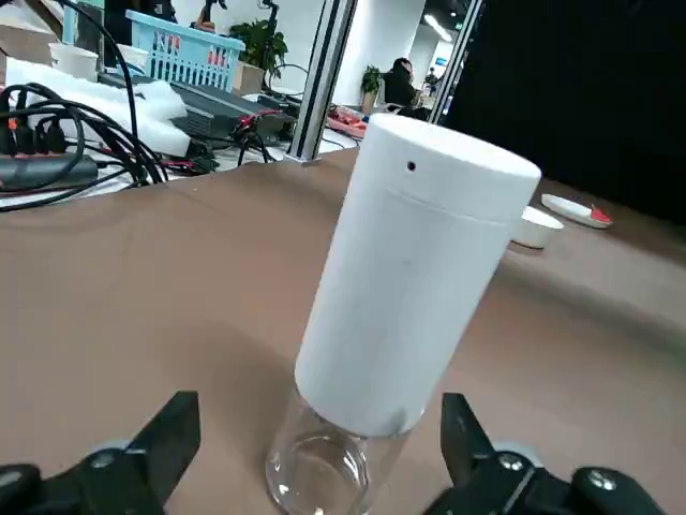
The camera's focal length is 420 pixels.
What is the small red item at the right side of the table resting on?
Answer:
Plate
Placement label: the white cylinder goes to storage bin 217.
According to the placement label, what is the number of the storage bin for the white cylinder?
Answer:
Bin 217
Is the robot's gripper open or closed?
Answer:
The gripper is open, with its two jaws held apart.
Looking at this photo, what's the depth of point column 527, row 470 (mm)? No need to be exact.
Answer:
93 mm
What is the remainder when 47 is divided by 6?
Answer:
The remainder is 5
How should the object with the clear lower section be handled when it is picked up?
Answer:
Grip it gently around its sides, without squeezing the clear part hard.
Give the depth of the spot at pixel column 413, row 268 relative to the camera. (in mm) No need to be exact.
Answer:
131 mm
